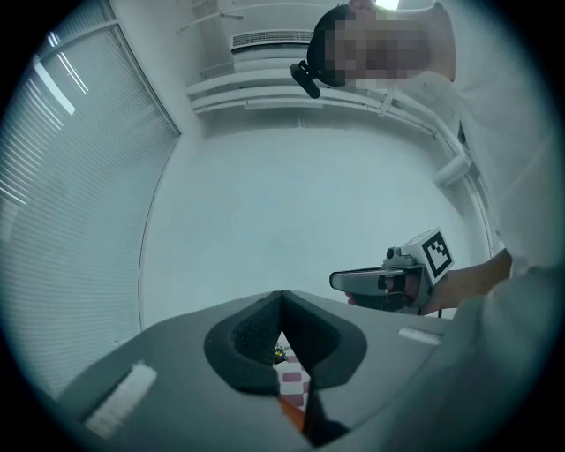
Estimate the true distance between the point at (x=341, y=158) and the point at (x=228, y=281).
1365 millimeters
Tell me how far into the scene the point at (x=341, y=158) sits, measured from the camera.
1107 millimeters
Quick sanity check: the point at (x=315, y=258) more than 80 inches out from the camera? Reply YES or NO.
NO
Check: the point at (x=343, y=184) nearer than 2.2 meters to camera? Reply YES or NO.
YES
